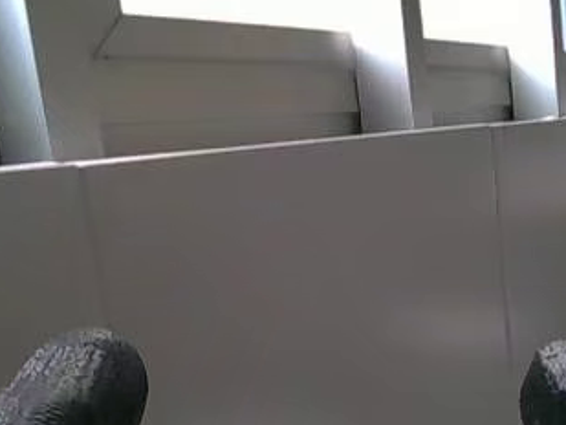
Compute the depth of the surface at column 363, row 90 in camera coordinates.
371 mm.
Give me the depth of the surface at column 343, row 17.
370 mm.
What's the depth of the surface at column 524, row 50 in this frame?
499 mm.
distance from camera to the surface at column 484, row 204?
301 mm.
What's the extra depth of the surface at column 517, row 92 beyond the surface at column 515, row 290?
183 mm.
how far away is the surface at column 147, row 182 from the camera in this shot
175 mm.
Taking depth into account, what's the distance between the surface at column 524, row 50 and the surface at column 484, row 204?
237 mm.
